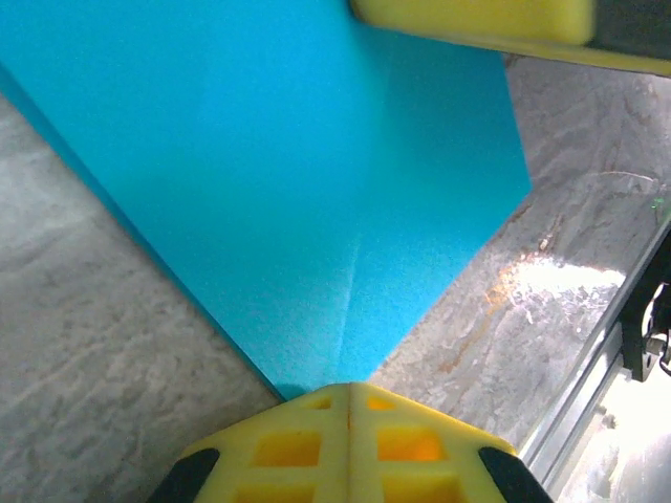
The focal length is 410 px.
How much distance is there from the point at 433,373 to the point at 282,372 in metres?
0.055

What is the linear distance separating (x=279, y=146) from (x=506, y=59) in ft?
0.246

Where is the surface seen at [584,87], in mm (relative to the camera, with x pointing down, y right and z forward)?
(-57, 85, 141)

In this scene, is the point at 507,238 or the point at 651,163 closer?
the point at 507,238

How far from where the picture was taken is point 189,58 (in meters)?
0.061

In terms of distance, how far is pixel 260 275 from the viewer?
0.076 m

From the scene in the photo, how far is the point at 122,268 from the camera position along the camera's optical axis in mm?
62

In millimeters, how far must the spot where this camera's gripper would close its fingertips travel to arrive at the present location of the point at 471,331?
55

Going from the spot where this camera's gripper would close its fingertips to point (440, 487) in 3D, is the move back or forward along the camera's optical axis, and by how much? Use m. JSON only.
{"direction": "back", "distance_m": 0.035}

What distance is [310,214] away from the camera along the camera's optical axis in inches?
3.17

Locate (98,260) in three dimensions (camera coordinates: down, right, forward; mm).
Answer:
(1, -36, 60)

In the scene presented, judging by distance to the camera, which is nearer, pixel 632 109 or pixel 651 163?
pixel 632 109

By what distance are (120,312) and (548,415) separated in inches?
7.62

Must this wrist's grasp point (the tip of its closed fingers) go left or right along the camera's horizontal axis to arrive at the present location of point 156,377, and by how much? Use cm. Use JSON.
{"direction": "left", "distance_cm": 3.3}

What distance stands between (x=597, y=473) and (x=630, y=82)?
0.794ft

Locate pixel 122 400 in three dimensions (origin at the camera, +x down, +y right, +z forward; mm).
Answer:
(24, -36, 67)

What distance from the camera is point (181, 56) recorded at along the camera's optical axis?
0.060 meters

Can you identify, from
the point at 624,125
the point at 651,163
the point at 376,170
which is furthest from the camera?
the point at 651,163

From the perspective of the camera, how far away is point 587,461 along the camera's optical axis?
0.247m

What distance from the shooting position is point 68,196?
0.183 feet

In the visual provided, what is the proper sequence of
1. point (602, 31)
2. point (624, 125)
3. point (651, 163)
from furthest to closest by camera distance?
point (651, 163)
point (624, 125)
point (602, 31)

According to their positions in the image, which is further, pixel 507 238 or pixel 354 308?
pixel 507 238

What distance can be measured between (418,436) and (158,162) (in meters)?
0.061

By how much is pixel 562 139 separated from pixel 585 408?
0.528ft

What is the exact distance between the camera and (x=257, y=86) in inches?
2.69

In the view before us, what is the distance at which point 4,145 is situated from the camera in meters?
0.051

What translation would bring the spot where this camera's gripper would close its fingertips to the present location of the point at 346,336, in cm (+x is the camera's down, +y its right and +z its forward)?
(-1.6, 0.0, 0.0)
